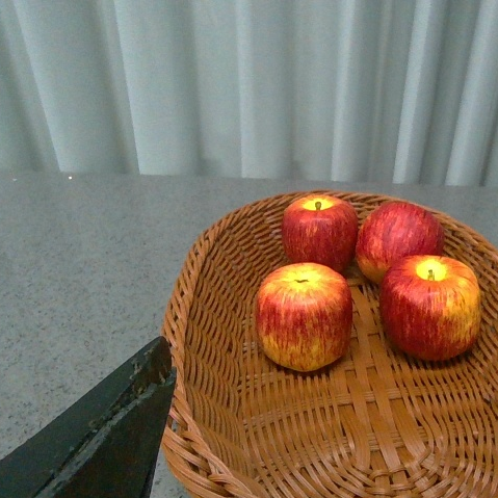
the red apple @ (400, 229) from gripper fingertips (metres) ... 0.232
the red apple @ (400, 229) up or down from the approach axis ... down
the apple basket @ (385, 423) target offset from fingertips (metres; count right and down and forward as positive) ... 0.042, 0.141, 0.087
